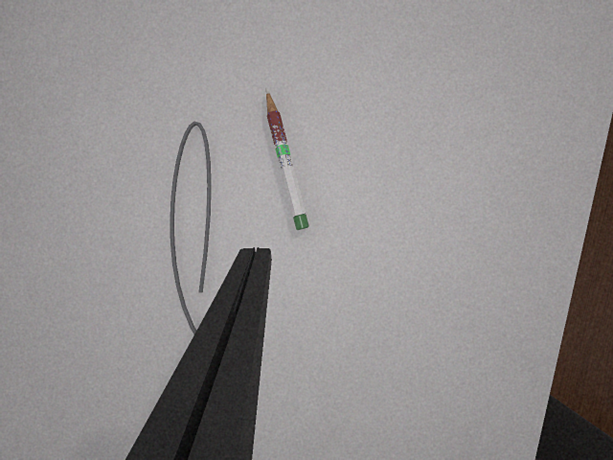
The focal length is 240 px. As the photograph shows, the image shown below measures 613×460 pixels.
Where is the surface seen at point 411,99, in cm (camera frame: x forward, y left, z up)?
(19.1, -8.3, 10.4)

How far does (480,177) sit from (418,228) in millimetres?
63

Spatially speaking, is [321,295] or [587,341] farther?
[587,341]

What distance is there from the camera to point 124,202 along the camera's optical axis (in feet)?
0.642

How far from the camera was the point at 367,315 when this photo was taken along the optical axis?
0.637 feet

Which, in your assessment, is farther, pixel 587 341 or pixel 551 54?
pixel 587 341

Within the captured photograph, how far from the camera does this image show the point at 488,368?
0.634ft

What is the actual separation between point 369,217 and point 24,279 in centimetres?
28.6

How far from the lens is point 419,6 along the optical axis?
190mm

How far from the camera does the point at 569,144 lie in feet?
0.623

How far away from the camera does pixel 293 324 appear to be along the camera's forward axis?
0.195 m

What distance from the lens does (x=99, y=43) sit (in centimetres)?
19.4

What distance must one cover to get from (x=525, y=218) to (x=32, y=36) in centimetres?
42.3

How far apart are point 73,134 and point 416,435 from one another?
0.370m

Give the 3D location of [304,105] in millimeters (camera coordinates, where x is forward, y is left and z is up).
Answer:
(193, 2, 99)

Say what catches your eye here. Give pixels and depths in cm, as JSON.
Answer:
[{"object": "pencil", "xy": [285, 164], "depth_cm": 18.4}]

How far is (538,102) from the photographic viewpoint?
7.48 inches
